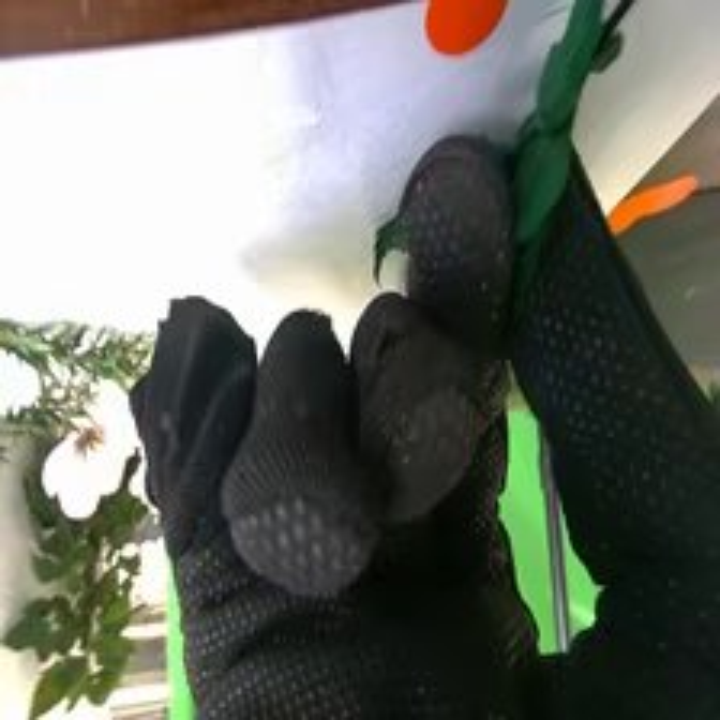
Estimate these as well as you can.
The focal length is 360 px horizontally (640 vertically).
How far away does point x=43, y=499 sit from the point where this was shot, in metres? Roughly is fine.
In camera coordinates, point x=43, y=499 has a depth of 2.34 metres.

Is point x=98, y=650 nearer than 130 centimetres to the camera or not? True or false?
False

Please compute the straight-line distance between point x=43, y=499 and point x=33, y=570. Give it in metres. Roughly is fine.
The actual distance between point x=43, y=499 and point x=33, y=570 is close to 0.25 metres.

